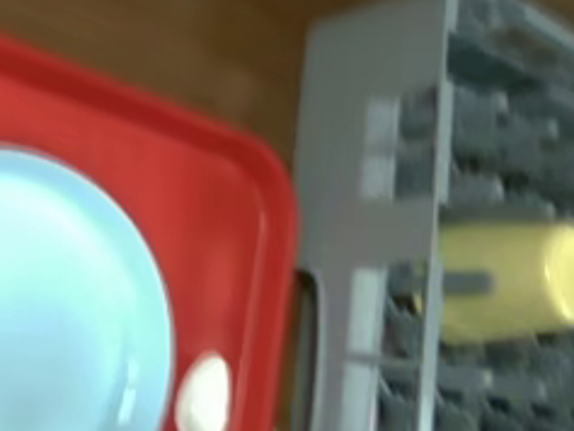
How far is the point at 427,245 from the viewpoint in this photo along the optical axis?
41.3cm

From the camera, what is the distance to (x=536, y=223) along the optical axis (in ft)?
1.552

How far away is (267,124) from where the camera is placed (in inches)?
18.95

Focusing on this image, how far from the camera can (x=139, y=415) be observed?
38.1 centimetres

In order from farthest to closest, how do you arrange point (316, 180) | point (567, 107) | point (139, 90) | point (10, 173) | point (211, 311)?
1. point (567, 107)
2. point (316, 180)
3. point (211, 311)
4. point (139, 90)
5. point (10, 173)

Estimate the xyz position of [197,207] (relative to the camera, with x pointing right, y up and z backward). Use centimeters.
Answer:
(-5.1, 0.5, -43.6)

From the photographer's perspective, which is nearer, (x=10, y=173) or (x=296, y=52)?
(x=10, y=173)

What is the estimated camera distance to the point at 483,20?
498mm

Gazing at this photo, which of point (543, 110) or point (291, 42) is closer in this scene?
point (291, 42)

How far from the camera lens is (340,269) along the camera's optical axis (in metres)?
0.447

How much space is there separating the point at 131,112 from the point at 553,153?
0.308 metres

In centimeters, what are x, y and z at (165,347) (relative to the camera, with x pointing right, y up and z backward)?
(-6.1, -6.6, -38.8)

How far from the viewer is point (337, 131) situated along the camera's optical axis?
1.556ft

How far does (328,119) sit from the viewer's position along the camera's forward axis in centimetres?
48.3

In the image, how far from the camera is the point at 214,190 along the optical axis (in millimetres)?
445

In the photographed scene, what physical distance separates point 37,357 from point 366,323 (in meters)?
0.175

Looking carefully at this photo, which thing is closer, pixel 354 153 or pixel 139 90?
pixel 139 90

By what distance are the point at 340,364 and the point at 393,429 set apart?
43mm

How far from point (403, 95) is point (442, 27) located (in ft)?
0.133

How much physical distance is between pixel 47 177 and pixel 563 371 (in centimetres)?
42.0

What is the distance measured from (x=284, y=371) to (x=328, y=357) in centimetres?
3.2

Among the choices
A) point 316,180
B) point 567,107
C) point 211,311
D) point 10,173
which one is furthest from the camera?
point 567,107

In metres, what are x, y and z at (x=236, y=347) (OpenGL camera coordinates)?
(-0.030, -0.074, -0.444)
